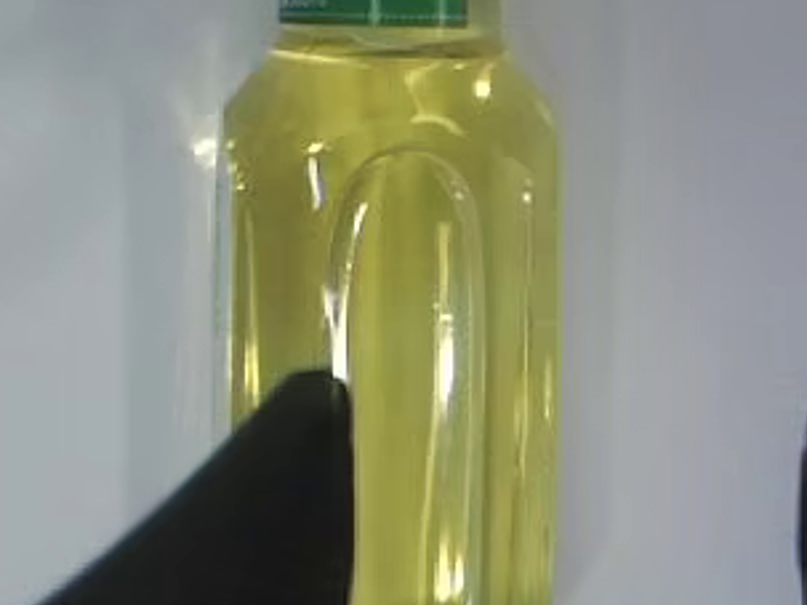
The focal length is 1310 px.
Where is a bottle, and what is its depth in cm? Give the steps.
Pixel: (392, 321)
Opposite edges: (222, 243), (560, 243)
Size in the image = 560 - 222 = 338 px
Physical size: about 6.4 cm
Distance from the camera = focal length * physical size / size in the image = 1310 * 6.4 / 338 = 24.8 cm
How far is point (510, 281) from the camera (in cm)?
25.0
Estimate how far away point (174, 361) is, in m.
0.269
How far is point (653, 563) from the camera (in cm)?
29.8
